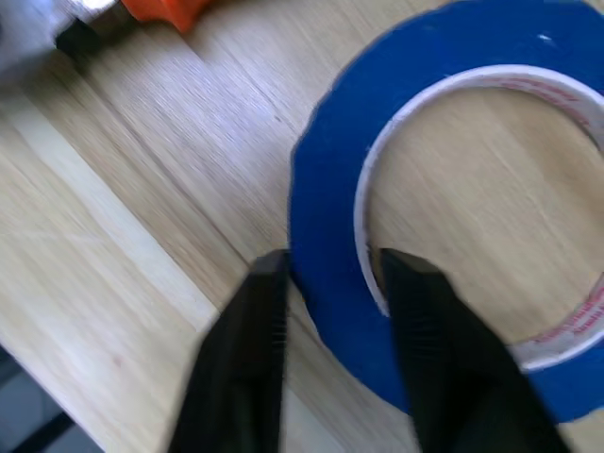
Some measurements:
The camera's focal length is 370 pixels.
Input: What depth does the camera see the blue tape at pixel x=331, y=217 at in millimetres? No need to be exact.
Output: 100
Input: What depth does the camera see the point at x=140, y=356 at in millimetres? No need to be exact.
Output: 119
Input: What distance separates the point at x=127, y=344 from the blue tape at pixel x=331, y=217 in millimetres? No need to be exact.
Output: 78
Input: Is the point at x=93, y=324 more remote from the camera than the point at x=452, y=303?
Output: Yes
